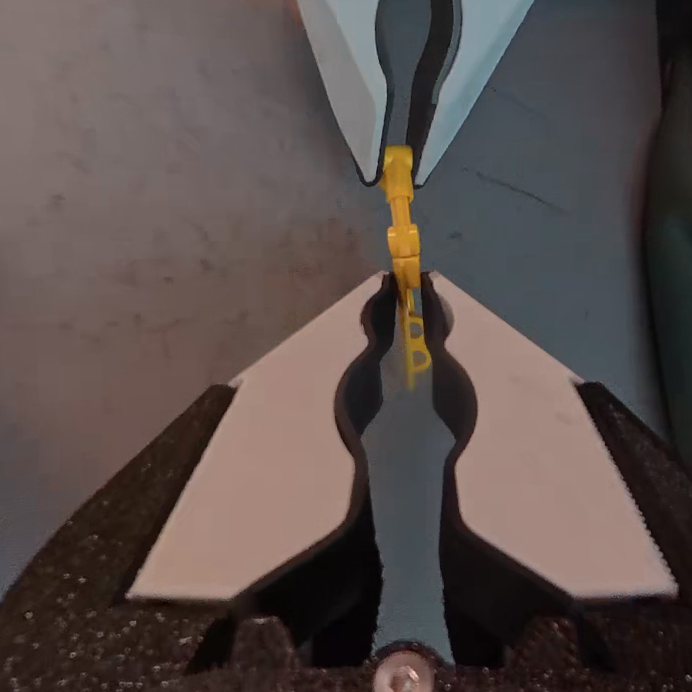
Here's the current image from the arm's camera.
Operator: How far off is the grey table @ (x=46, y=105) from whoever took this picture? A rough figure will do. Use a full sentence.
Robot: Relative to the camera, the grey table @ (x=46, y=105) sits at a depth of 6 in.
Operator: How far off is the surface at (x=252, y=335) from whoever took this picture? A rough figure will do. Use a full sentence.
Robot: Relative to the camera, the surface at (x=252, y=335) sits at a depth of 6 in.
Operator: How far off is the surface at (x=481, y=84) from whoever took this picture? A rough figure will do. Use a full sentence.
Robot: Relative to the camera, the surface at (x=481, y=84) sits at a depth of 5 in.
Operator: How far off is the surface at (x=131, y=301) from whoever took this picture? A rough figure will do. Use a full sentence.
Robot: Relative to the camera, the surface at (x=131, y=301) sits at a depth of 6 in.
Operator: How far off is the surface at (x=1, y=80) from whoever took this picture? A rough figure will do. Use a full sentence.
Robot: Relative to the camera, the surface at (x=1, y=80) sits at a depth of 6 in.
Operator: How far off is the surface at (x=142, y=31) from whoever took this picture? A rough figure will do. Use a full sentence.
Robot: Relative to the camera, the surface at (x=142, y=31) sits at a depth of 6 in.
